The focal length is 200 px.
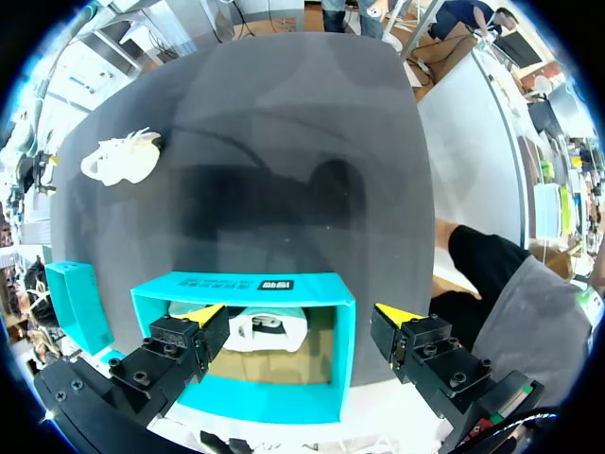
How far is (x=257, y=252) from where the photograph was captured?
0.38 m

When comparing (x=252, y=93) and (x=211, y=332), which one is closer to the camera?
(x=211, y=332)

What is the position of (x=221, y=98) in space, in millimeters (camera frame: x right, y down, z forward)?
(-185, -309, 365)

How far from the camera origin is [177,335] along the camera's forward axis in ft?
0.20

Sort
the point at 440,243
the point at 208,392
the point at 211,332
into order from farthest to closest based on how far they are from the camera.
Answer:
the point at 440,243 → the point at 208,392 → the point at 211,332

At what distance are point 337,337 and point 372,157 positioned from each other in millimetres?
359

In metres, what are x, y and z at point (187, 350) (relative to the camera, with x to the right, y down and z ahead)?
(-0.045, 0.048, 0.060)

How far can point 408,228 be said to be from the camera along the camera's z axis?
37.8cm

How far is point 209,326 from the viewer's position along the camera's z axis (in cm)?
8.1

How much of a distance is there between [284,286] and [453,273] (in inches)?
40.06

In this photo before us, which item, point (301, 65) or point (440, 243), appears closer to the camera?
point (301, 65)

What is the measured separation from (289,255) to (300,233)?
0.05 m

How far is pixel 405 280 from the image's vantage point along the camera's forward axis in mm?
384

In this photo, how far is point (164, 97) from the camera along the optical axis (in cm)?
36.2

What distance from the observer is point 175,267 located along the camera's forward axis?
384 mm

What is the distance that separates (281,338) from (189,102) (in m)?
0.56

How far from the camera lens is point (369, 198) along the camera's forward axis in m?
0.38

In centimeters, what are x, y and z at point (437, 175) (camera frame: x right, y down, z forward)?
(75.0, -30.9, 88.9)

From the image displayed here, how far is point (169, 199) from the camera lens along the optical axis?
0.38m

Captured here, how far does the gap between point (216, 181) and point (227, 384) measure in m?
0.48

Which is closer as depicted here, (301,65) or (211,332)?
(211,332)

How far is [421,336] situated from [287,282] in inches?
10.90

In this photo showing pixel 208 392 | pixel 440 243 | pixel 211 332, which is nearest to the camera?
pixel 211 332
